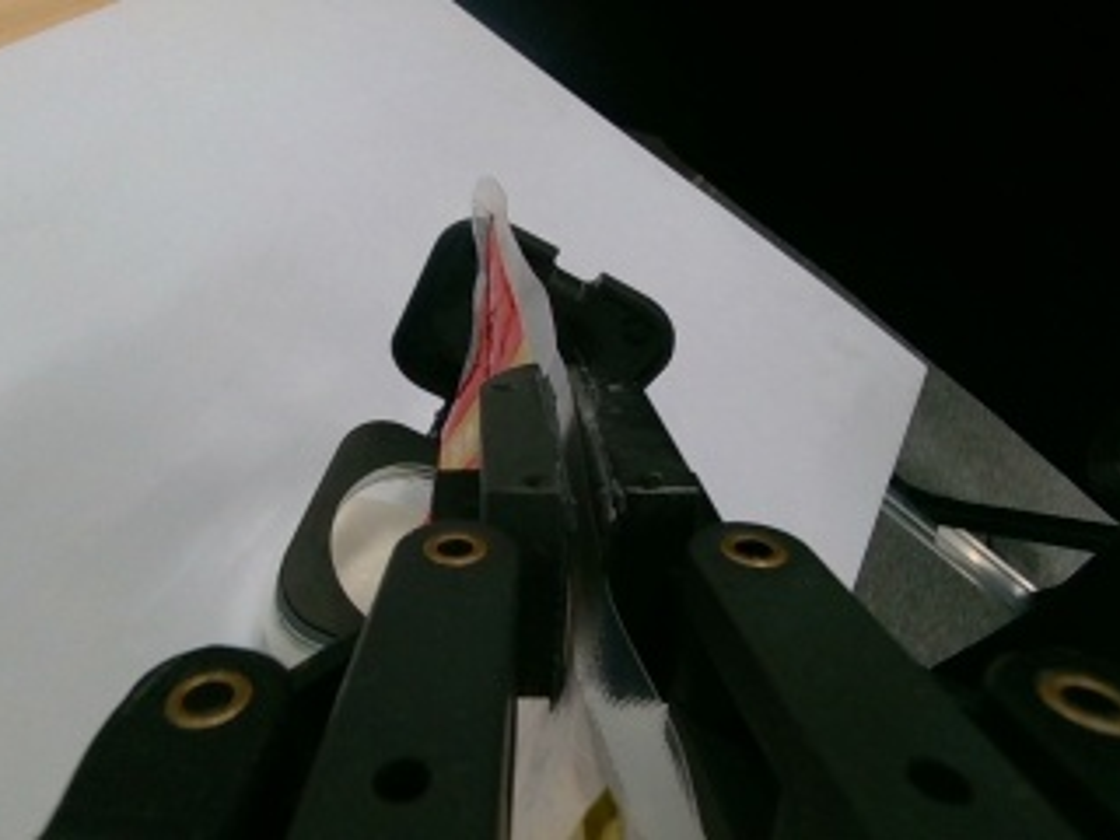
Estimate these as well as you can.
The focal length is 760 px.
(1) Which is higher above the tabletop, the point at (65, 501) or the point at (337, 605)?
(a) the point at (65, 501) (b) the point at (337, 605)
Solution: b
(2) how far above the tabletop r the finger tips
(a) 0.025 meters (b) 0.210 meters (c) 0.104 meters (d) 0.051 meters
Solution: b
